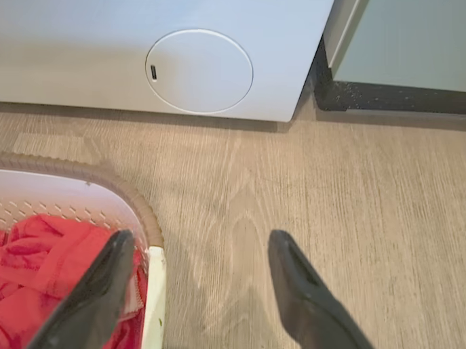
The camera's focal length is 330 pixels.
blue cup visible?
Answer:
no
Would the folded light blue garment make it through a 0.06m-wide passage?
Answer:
I don't see the folded light blue garment anywhere in the frame.
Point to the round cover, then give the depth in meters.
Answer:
column 199, row 70, 0.339m
